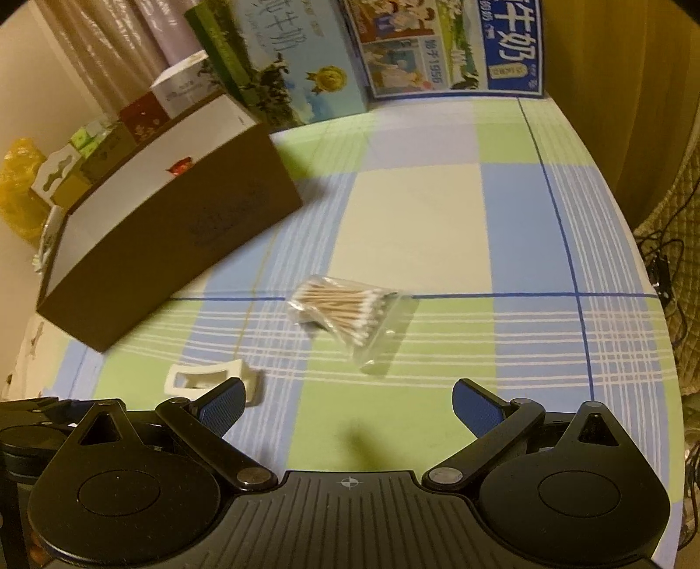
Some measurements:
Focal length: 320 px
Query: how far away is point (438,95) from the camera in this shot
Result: 42.5 centimeters.
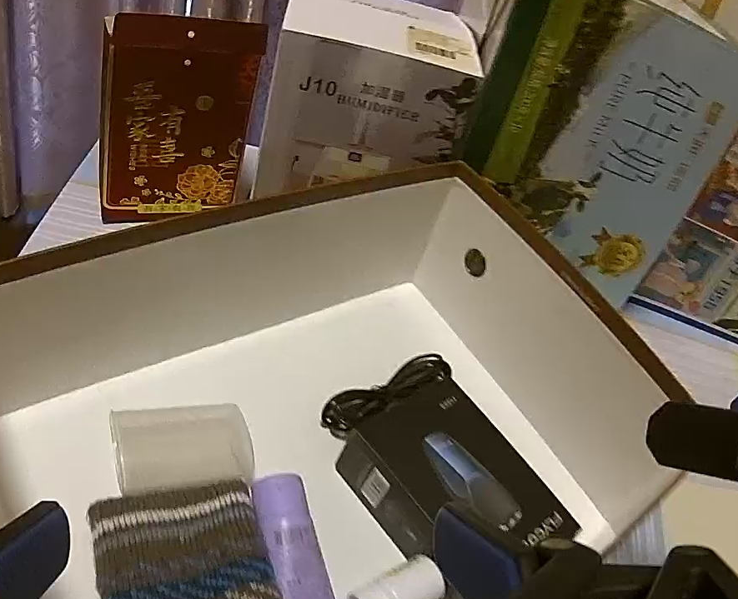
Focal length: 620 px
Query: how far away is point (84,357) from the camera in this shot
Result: 32.6 centimeters.
